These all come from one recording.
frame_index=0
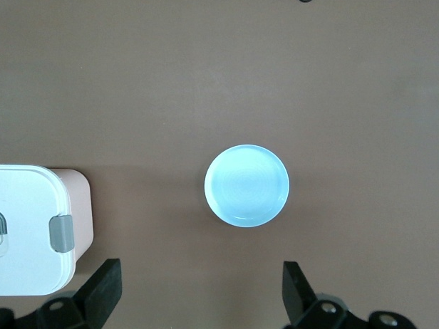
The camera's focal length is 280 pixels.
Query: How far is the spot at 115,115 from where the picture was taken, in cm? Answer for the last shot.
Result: 61.0 centimetres.
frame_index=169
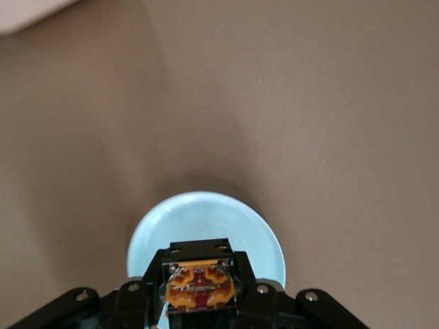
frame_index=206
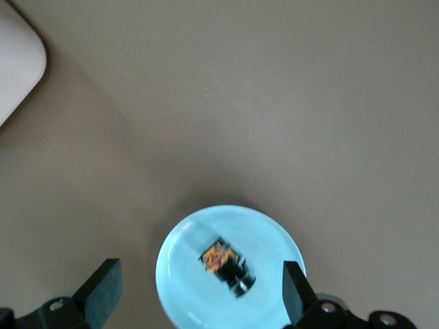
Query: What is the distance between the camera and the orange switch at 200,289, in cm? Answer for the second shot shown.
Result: 12.4 centimetres.
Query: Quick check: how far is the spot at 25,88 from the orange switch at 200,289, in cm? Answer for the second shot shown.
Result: 36.0 centimetres.
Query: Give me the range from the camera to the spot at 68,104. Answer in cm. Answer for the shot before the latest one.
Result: 34.4 centimetres.
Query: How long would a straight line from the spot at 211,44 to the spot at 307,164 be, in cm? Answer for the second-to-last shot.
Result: 17.6 centimetres.
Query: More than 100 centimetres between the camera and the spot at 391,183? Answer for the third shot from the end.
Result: No.
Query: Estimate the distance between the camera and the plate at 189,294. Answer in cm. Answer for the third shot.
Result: 34.5 centimetres.
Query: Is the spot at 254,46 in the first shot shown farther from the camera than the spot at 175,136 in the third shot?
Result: Yes.
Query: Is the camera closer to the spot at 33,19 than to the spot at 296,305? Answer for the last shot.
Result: No.
